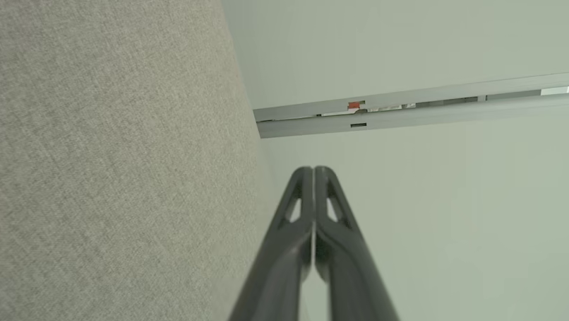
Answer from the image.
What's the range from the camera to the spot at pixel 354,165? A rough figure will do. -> Around 0.80 metres.
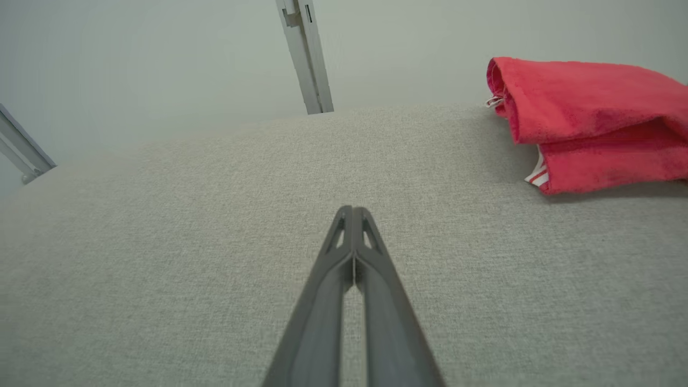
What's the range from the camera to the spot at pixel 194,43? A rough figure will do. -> Around 0.65 metres.
